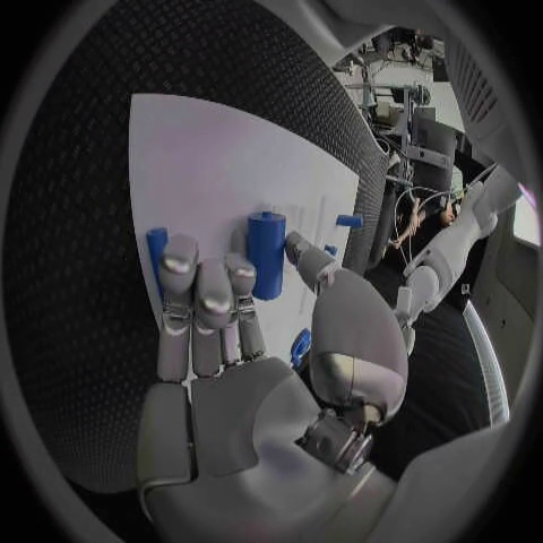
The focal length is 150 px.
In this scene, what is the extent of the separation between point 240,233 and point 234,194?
3.1 centimetres

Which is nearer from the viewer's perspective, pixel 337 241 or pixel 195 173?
pixel 195 173

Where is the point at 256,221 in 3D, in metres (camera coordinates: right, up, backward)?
(-0.011, 0.034, -0.129)

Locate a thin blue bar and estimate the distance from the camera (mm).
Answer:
(157, 242), 81 mm

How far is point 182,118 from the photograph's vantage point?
0.077m

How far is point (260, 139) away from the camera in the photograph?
124 millimetres

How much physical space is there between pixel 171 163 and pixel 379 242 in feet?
4.962

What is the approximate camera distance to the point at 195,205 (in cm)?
10.7

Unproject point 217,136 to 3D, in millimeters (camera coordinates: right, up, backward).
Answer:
(-40, 84, -99)

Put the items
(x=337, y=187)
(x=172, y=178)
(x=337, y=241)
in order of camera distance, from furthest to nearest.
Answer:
(x=337, y=241) > (x=337, y=187) > (x=172, y=178)

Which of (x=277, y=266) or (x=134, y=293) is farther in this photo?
(x=277, y=266)

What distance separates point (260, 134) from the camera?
0.121 metres

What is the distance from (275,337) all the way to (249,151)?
0.722 feet

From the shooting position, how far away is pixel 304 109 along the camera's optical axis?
14.2 cm

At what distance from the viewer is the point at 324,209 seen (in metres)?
0.225

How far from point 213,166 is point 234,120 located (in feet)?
0.124

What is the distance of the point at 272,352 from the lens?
260 millimetres

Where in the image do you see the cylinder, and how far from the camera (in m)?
[267,255], 0.138 m

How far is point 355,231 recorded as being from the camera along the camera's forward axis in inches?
14.93
